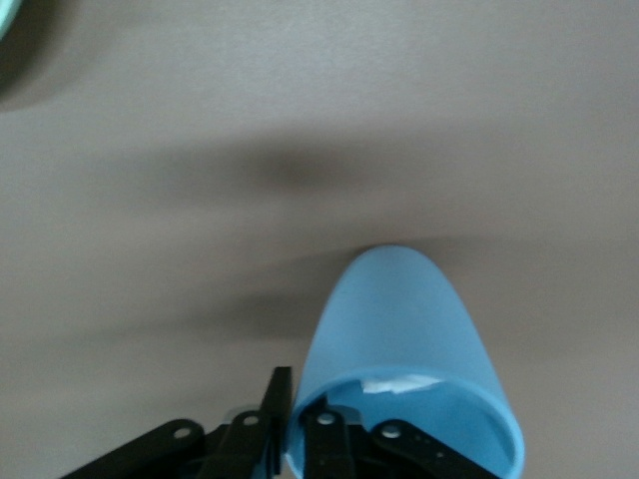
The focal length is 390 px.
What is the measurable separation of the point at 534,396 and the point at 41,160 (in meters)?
0.314

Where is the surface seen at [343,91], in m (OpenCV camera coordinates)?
(0.010, -0.071, 0.180)

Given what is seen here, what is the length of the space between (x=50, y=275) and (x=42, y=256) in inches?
0.44

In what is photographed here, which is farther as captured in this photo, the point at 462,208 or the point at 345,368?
the point at 462,208

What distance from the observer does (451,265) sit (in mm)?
214

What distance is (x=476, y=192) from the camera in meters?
0.199

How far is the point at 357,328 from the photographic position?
0.145 metres

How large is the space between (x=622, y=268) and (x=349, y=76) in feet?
0.612

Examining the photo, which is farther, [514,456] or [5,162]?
[5,162]

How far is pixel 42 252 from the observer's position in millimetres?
204

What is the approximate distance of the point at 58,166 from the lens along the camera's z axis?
18.8cm

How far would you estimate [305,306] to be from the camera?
0.722 ft

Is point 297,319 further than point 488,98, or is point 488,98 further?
point 297,319

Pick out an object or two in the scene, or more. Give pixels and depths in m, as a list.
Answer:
- white scrap (400,384): 0.187 m

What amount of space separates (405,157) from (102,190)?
0.153 metres

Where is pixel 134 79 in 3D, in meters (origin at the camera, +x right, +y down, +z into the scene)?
(-0.086, -0.075, 0.175)

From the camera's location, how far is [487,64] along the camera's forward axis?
17.8 centimetres

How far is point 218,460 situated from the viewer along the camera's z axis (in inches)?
3.60
